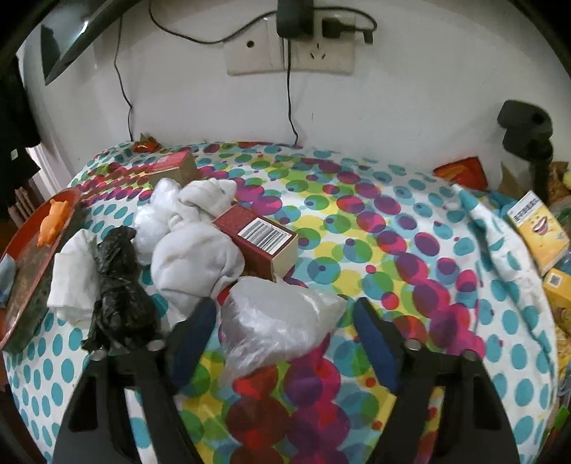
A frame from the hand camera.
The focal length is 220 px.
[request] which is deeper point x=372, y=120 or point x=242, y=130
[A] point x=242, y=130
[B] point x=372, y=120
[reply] [A]
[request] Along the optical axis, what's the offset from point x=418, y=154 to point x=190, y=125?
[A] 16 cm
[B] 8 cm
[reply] [B]
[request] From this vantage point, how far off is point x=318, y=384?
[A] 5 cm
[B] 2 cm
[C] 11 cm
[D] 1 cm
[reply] [C]
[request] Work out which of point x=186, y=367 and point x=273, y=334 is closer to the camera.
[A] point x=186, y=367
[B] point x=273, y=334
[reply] [A]
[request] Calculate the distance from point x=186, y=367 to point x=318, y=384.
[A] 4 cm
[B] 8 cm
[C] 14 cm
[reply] [B]
